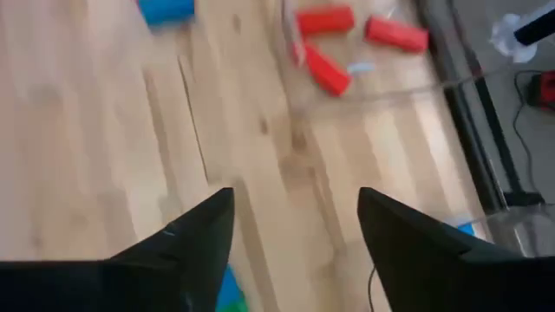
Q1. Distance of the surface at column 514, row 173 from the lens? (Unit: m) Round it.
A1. Somewhere near 1.47 m.

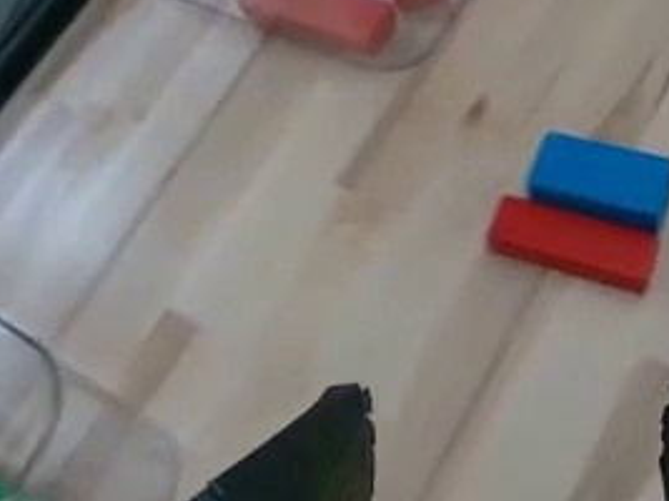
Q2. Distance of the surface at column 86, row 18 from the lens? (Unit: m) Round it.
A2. Somewhere near 0.54 m.

